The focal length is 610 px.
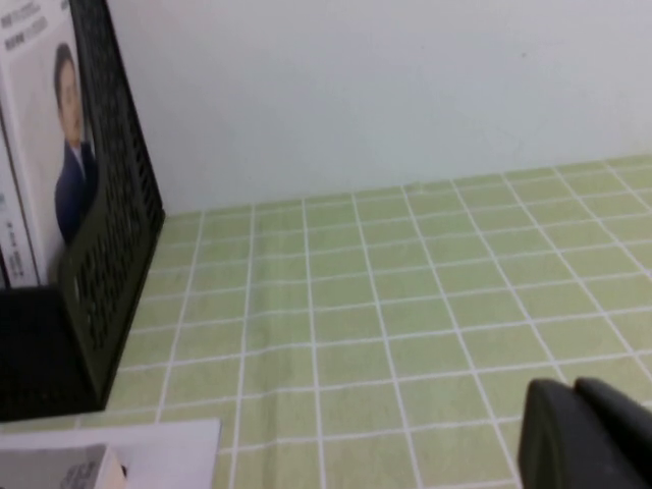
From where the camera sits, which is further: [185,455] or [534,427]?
[185,455]

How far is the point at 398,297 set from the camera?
0.459 metres

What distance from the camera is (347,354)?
411 millimetres

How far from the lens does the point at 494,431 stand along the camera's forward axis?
34.7 centimetres

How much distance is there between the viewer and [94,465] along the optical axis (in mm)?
308

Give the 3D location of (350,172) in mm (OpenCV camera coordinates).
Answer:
(33, -79, 612)

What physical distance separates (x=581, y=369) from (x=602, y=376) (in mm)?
12

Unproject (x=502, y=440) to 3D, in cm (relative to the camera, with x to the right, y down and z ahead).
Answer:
(10.2, 10.4, 34.2)

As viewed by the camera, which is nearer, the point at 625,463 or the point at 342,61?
the point at 625,463

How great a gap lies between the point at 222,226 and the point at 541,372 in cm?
31.8

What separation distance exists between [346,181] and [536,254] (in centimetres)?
20.3

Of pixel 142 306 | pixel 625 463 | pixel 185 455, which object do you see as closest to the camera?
pixel 625 463

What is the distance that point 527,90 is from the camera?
58.4cm

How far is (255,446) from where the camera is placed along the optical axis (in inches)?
13.75

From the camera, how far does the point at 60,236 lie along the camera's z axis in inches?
14.51

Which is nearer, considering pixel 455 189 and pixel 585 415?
pixel 585 415

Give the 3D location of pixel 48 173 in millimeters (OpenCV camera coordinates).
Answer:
(-154, -45, 355)

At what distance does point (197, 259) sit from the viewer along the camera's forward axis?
53.5cm

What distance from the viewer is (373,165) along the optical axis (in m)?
0.610

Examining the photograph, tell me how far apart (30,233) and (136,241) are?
165 millimetres

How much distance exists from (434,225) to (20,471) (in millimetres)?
370

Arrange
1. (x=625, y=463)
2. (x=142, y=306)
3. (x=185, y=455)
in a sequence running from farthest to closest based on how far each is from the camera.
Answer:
1. (x=142, y=306)
2. (x=185, y=455)
3. (x=625, y=463)

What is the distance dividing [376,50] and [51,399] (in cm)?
38.7
